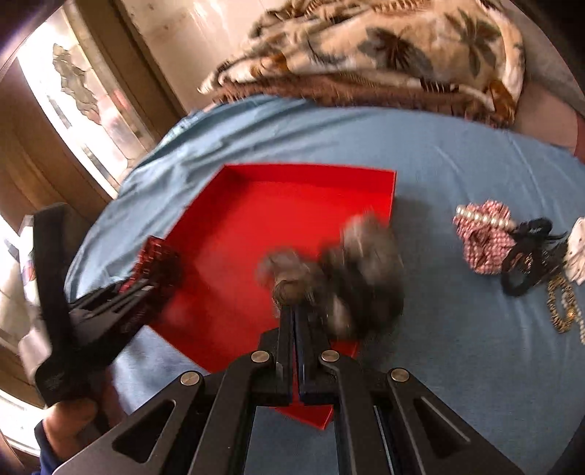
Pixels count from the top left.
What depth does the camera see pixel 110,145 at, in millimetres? 685
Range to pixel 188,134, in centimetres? 53.3
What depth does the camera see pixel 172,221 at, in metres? 0.316
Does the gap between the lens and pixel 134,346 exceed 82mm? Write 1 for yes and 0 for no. 1
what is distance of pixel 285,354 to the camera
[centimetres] 8.0
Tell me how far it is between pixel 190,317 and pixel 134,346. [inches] 3.6
